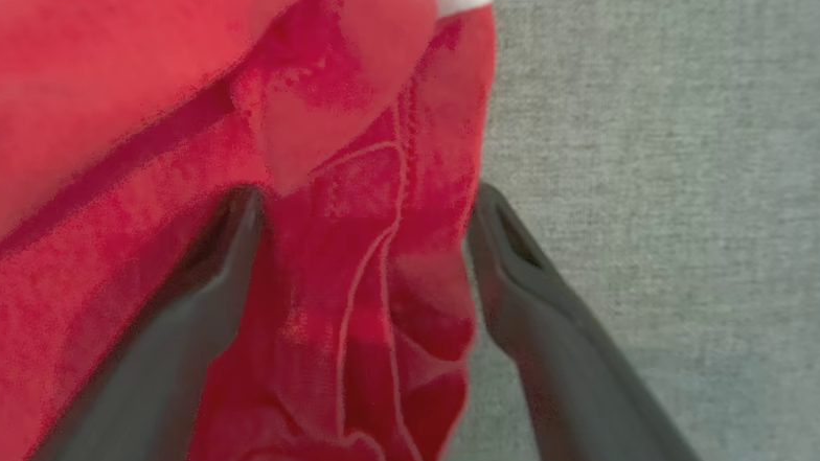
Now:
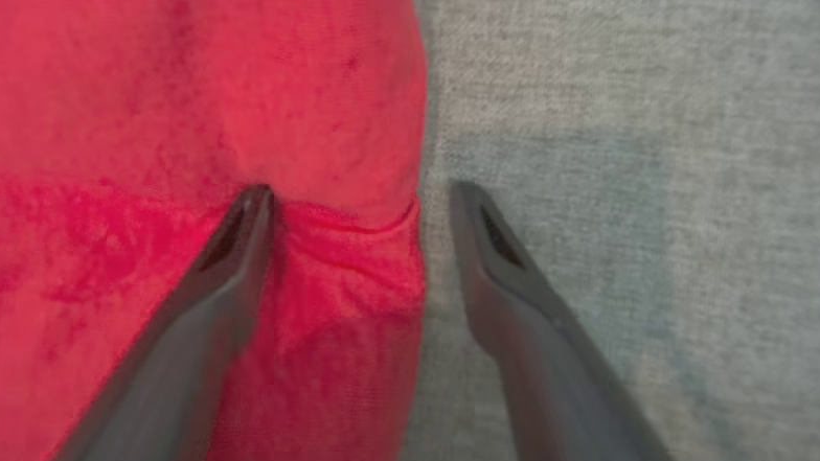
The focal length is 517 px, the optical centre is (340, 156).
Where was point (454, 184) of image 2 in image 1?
moved
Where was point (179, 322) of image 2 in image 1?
on the gripper
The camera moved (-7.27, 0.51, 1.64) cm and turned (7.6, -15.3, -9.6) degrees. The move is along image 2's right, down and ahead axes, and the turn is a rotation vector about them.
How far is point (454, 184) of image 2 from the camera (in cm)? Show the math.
Same point in image 1: it moved, so can't triangulate
Depth by eye ≈ 9.5 cm
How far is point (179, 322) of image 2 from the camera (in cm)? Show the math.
Same point in image 1: it moves with the camera, so can't triangulate
Depth by eye ≈ 7.4 cm
